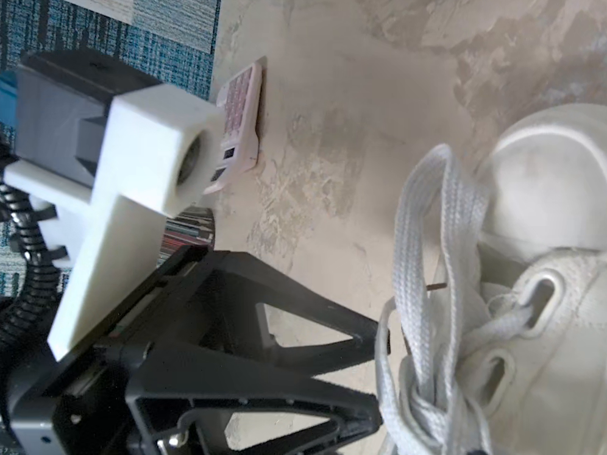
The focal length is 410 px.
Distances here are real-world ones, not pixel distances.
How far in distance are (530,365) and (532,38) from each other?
0.156 metres

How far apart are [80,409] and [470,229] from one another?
0.140 metres

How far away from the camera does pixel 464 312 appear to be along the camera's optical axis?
0.443 feet

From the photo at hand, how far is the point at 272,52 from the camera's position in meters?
0.485

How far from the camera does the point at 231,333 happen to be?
200mm

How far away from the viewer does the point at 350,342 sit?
0.631 ft

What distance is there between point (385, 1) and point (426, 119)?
10.5 cm

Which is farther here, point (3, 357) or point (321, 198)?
point (321, 198)

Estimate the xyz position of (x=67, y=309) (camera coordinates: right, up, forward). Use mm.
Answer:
(-72, -25, 154)

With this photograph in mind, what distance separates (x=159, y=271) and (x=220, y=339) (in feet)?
0.125

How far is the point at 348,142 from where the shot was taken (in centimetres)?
33.5

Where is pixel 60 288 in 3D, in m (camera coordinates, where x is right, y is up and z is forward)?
(-0.086, -0.022, 0.180)

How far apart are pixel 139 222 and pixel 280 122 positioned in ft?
1.019

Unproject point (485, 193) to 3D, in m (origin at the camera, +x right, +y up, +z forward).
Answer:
(0.071, 0.013, 0.150)

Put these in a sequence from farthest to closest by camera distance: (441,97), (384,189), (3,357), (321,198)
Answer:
1. (321,198)
2. (384,189)
3. (441,97)
4. (3,357)

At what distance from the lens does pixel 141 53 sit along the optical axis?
0.705m

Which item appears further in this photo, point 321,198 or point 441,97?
point 321,198

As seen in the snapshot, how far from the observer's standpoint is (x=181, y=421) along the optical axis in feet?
0.472

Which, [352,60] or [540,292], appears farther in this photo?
[352,60]

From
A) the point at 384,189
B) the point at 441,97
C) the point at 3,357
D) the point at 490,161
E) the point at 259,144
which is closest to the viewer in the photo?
the point at 490,161

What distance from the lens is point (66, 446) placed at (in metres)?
0.141

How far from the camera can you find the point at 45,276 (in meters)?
0.175

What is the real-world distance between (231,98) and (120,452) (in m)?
0.437
